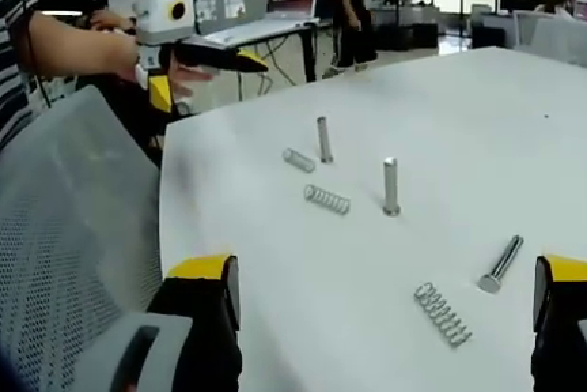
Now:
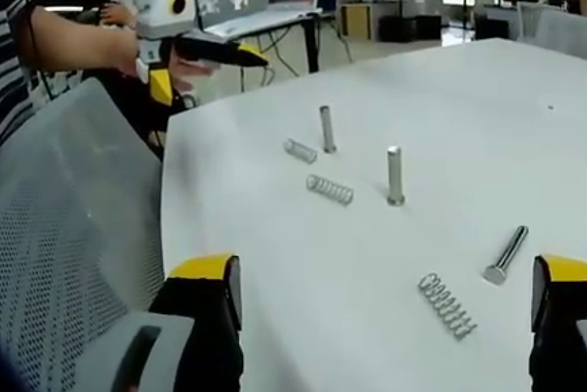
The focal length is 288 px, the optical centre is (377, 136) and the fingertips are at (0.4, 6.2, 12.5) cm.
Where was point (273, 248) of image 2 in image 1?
[272, 257]
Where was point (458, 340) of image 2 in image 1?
[454, 349]
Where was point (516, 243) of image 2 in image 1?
[512, 252]
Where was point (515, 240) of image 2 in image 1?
[510, 249]
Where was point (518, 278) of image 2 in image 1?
[513, 286]
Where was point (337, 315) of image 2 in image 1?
[335, 323]
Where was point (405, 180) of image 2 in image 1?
[401, 191]
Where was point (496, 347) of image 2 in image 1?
[492, 355]
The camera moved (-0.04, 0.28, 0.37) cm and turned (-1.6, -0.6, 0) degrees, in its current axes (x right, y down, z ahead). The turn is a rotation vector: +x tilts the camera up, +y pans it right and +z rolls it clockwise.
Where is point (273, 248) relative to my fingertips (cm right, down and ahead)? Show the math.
Same point in image 1: (272, 257)
Lens distortion: too large to triangulate
Depth by eye ~ 22.0 cm
Right of the camera ~ -8.8 cm
Down from the camera ~ 9.5 cm
Offset = (right, down, depth) - fingertips = (-8.8, 9.5, 22.0) - (0.4, 6.2, 12.5) = (-9.2, 3.3, 9.5) cm
Would closing now pinch that exact spot? no
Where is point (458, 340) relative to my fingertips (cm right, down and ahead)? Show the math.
Same point in image 1: (454, 349)
Lens distortion: too large to triangulate
Depth by eye ~ 14.2 cm
Right of the camera ~ 5.1 cm
Down from the camera ~ 12.8 cm
Offset = (right, down, depth) - fingertips = (5.1, 12.8, 14.2) - (0.4, 6.2, 12.5) = (4.7, 6.6, 1.7) cm
Would closing now pinch that exact spot? no
